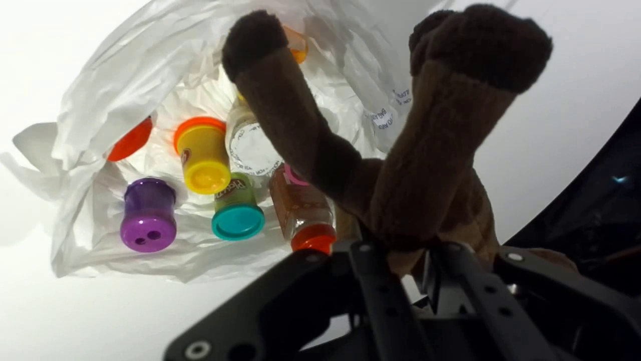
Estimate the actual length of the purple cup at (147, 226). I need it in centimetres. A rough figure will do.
Approx. 7 cm.
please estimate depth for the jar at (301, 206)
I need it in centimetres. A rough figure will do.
Approx. 34 cm.
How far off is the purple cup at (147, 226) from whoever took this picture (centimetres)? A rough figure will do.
Approx. 32 cm.
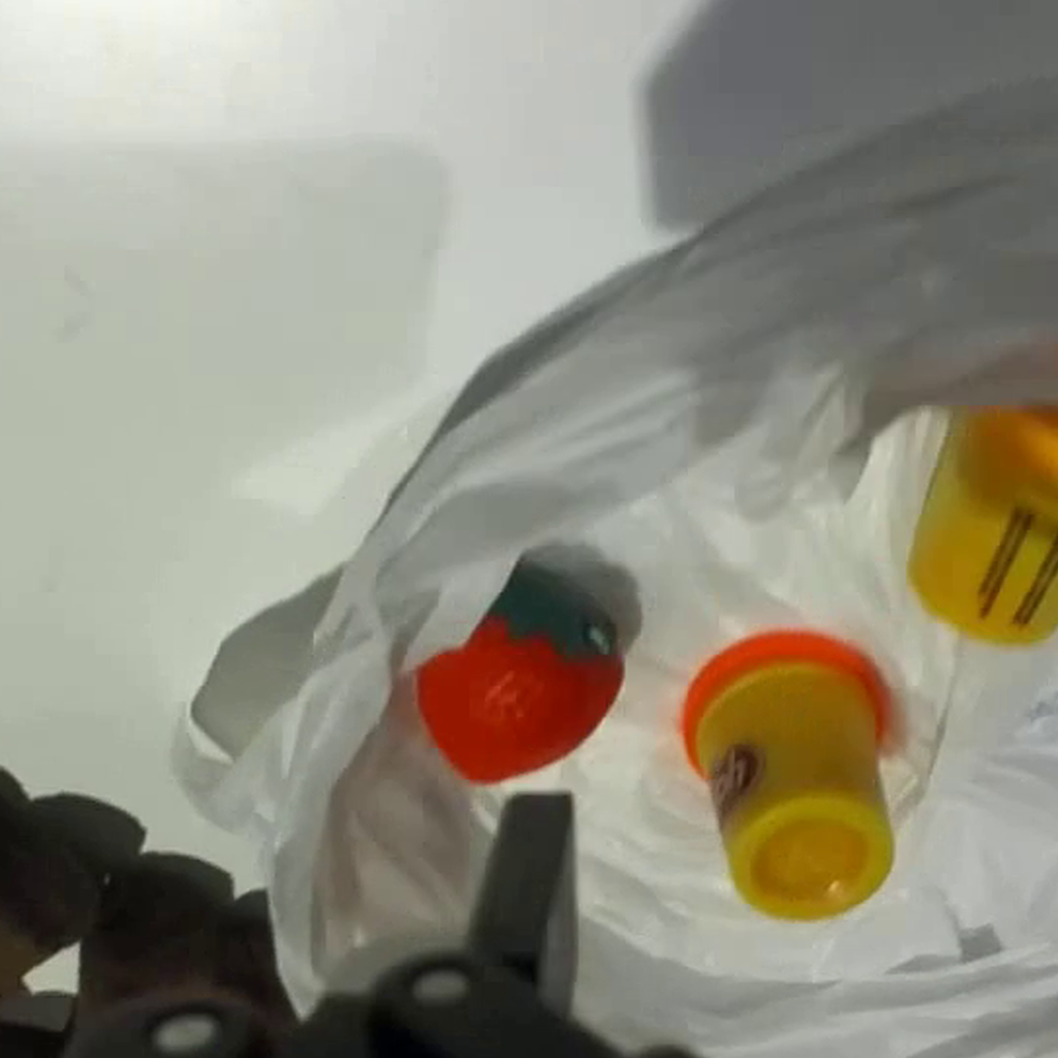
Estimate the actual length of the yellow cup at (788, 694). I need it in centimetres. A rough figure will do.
Approx. 7 cm.
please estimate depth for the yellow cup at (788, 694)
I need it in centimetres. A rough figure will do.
Approx. 34 cm.
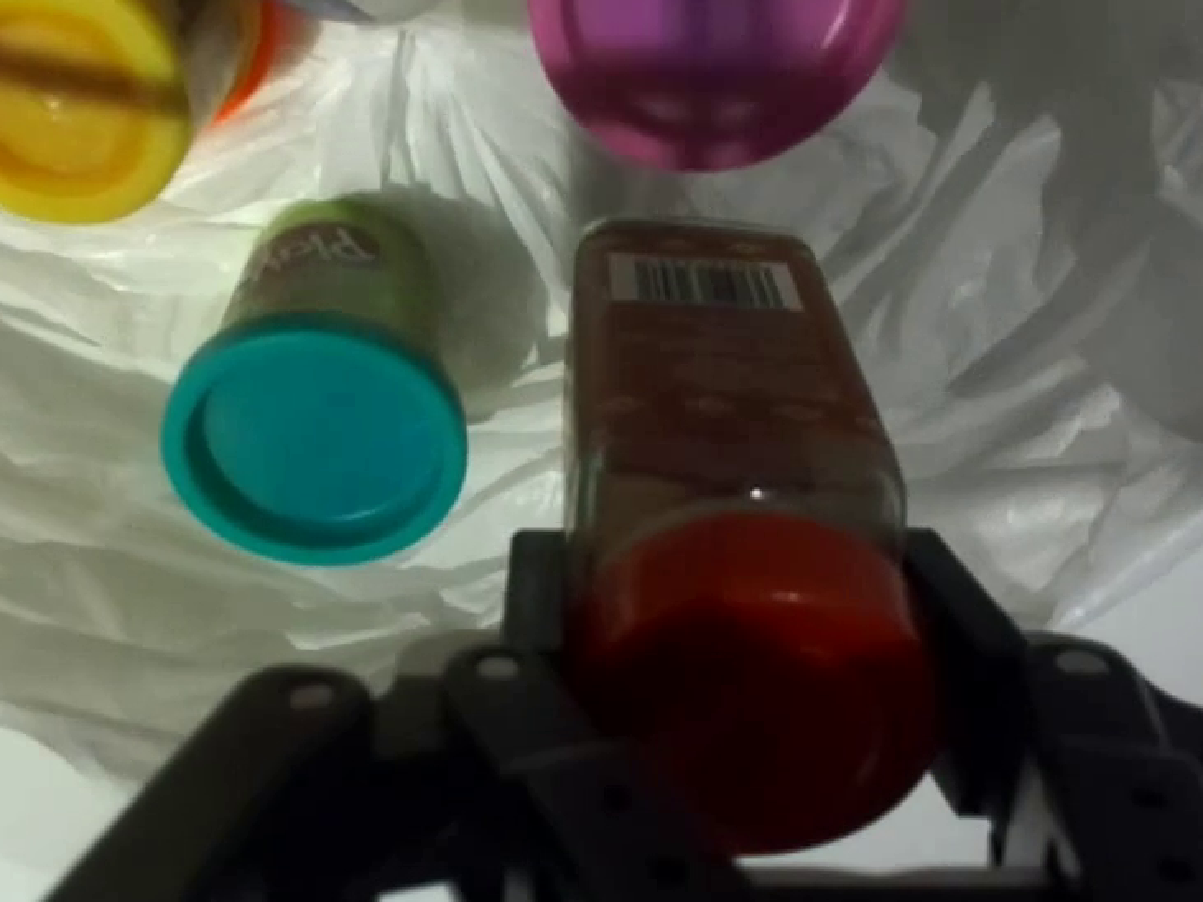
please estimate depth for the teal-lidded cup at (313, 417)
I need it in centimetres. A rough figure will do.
Approx. 20 cm.
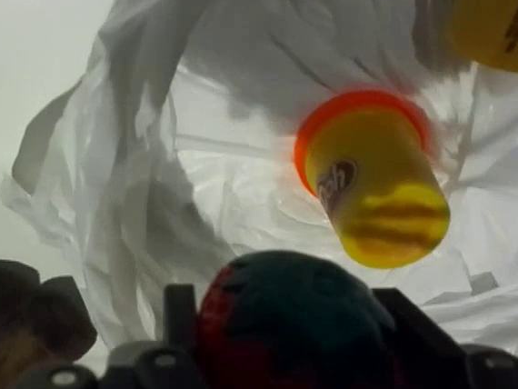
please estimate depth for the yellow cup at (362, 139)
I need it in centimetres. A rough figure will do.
Approx. 24 cm.
